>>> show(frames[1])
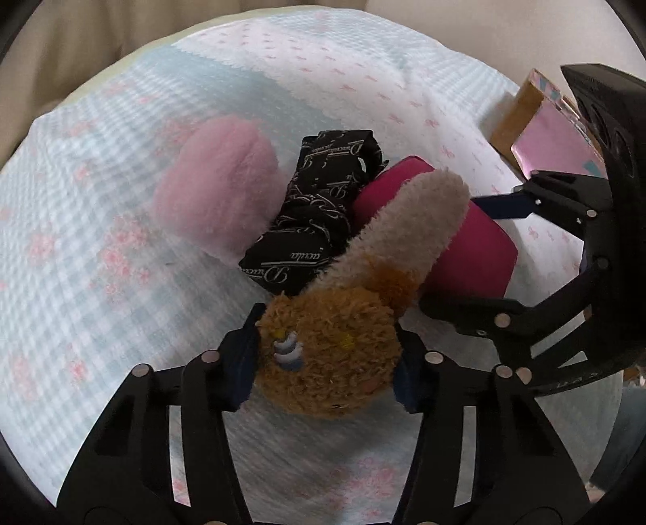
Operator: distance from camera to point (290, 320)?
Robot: Maybe 9.1cm.
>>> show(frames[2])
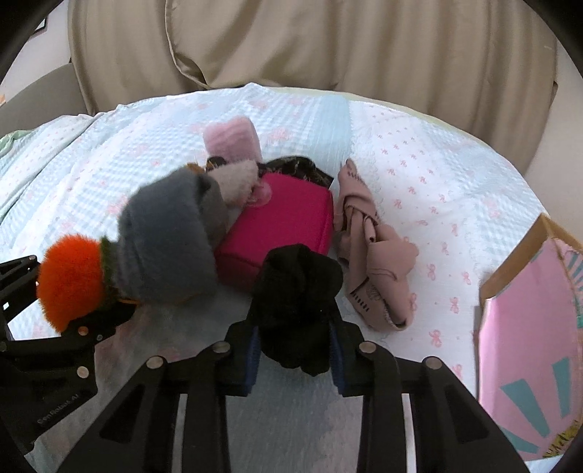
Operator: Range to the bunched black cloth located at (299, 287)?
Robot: The depth is 8.6cm.
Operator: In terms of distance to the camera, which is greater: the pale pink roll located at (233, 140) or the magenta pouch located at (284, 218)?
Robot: The pale pink roll is the more distant one.
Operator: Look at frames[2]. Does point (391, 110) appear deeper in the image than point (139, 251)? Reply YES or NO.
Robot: YES
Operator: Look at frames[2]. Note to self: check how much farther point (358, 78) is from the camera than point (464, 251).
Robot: Close to 31.2cm.
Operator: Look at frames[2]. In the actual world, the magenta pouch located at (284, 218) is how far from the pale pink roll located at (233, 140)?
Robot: Looks like 9.3cm.
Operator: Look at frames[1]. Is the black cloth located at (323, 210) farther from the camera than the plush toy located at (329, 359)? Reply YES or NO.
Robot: YES
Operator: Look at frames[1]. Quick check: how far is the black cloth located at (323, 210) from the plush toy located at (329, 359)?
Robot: I'd say 7.2cm.
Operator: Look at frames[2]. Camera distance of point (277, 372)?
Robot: It's 11.1cm away.
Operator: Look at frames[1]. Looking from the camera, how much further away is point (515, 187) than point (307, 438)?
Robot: Roughly 5.0cm.
